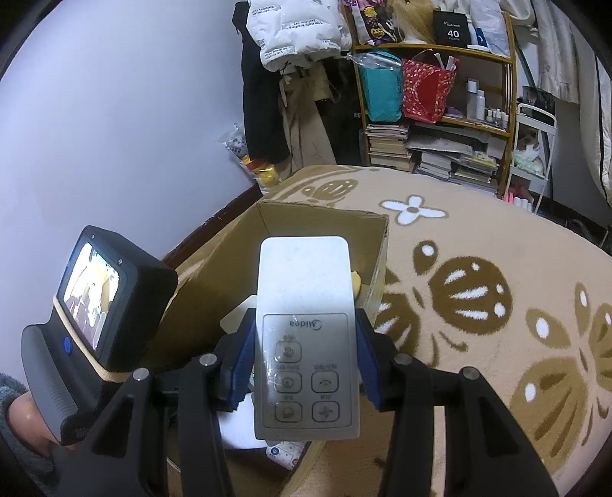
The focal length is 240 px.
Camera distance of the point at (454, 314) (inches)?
Roughly 8.7 in
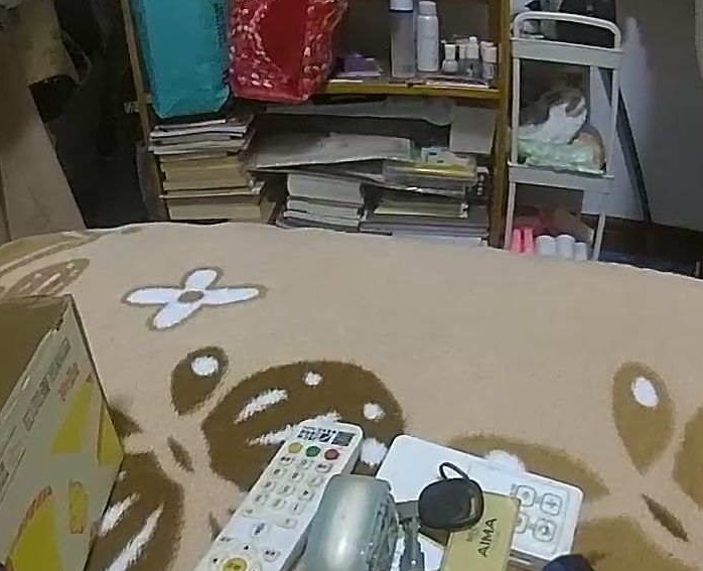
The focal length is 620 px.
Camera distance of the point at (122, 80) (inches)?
Roughly 46.9 in
